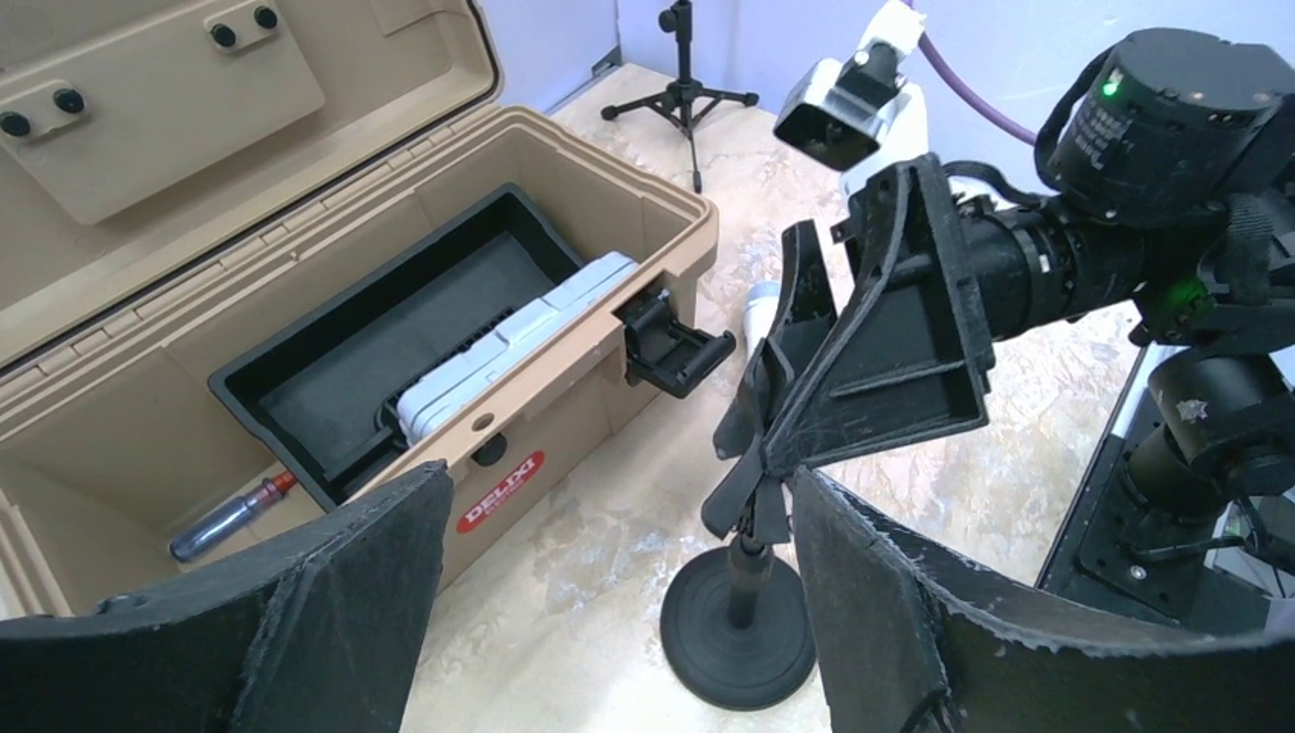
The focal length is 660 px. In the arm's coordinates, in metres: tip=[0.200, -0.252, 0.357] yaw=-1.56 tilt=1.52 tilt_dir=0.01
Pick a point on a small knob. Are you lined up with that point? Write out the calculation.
Small knob: at (69, 100)
Where the gripper would land if lowered straight down: below the image
Offset right in the image ~ -0.324 m
Offset up in the image ~ 0.275 m
Image right, in the arm's axes = (cos(yaw), sin(yaw)) = (cos(-1.56), sin(-1.56)) = (0.011, -1.000)
Image up, in the arm's axes = (-sin(yaw), cos(yaw)) = (1.000, 0.011)
Move = offset right * image right + offset up * image up = -0.324 * (0.011, -1.000) + 0.275 * (1.000, 0.011) = (0.271, 0.327) m
Target = tip + move = (0.200, -0.252) + (0.271, 0.327) = (0.471, 0.075) m
Distance to move = sqrt(0.271**2 + 0.327**2) = 0.425 m
Lined up (within 0.02 m)? 0.425 >= 0.02, so no
